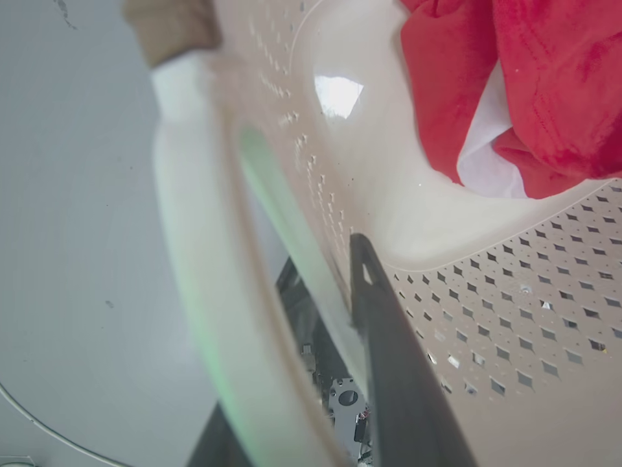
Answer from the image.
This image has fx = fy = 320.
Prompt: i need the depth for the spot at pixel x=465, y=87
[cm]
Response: 18.1 cm

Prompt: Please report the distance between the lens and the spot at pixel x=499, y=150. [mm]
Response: 202 mm

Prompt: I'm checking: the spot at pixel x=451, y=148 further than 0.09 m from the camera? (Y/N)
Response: Y

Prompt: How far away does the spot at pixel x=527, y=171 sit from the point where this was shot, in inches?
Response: 8.1 in

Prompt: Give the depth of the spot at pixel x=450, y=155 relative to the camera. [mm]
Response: 208 mm

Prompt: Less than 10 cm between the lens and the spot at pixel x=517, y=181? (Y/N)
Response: N

